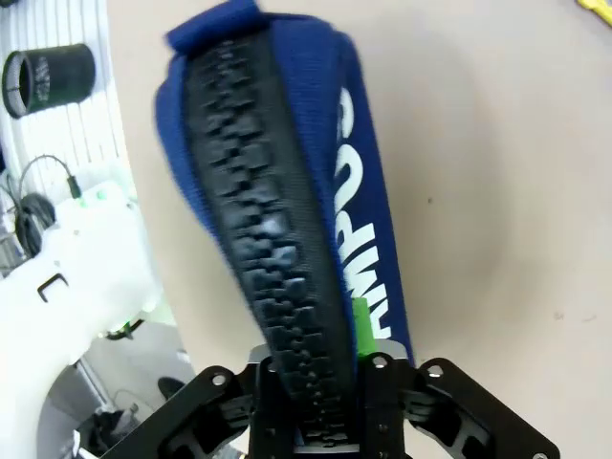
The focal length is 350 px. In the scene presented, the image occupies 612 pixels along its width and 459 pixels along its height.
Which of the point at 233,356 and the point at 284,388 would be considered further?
the point at 233,356

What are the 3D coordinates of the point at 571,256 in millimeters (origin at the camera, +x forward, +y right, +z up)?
(143, 138, -10)

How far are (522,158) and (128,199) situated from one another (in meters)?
0.395

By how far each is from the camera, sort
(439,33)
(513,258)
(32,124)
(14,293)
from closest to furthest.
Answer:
(439,33), (513,258), (14,293), (32,124)

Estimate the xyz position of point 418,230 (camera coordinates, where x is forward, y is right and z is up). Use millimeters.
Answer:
(165, 56, 3)

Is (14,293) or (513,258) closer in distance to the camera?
(513,258)

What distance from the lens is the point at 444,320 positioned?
182mm

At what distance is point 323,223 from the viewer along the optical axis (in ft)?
0.210

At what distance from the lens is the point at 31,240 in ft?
1.595

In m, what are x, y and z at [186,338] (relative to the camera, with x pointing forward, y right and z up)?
(0.255, -0.093, -0.079)

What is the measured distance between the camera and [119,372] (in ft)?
6.800

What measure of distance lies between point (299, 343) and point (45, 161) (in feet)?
1.793

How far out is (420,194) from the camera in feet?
0.516

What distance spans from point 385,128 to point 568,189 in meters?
0.095

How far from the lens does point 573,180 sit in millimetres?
129

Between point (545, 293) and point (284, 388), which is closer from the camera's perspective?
point (284, 388)

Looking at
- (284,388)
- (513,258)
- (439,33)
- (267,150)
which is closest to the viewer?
(267,150)

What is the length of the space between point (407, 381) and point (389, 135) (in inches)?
4.12

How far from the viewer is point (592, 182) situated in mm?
125

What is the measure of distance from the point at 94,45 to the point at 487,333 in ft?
1.588

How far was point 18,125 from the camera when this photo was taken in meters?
0.411

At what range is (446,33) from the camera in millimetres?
122

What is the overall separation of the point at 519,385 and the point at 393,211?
5.93 inches
